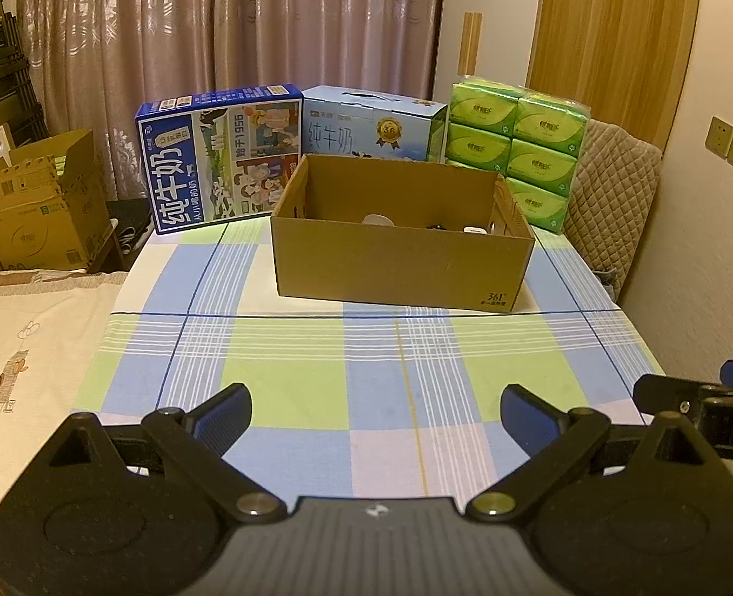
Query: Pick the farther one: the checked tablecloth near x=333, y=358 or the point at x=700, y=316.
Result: The point at x=700, y=316 sits farther back.
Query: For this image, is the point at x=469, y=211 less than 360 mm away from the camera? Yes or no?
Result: No
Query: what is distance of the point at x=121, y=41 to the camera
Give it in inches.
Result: About 45.6 in from the camera.
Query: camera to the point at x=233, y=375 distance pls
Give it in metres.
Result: Its depth is about 0.445 m.
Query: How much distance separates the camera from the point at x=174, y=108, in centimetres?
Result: Around 52.4 cm.
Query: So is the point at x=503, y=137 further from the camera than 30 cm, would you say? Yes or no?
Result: Yes
